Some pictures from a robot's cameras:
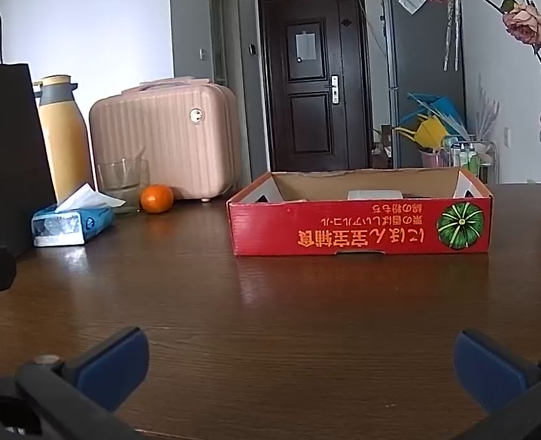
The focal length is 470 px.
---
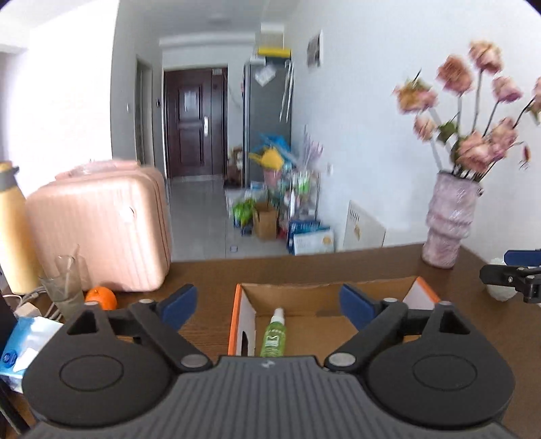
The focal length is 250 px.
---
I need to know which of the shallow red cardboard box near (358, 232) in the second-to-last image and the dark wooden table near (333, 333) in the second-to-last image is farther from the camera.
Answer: The shallow red cardboard box is further away.
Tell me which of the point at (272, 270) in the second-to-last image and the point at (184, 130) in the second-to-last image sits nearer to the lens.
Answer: The point at (272, 270) in the second-to-last image sits closer.
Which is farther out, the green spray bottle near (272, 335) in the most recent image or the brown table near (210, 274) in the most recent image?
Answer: The farther one is the brown table.
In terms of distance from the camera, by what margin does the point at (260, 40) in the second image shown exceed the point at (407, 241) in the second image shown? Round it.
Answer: By about 1.91 m.
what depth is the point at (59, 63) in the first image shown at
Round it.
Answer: It's roughly 3.24 m from the lens.
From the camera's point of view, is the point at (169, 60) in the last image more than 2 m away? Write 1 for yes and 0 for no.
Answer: 1
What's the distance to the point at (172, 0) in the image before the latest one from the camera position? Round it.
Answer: It's about 2.99 m away.
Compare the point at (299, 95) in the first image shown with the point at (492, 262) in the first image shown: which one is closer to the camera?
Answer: Going with the point at (492, 262) in the first image shown.
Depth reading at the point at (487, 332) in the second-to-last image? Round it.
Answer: Estimated at 0.36 m.
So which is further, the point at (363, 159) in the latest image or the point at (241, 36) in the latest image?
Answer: The point at (241, 36) in the latest image lies farther out.
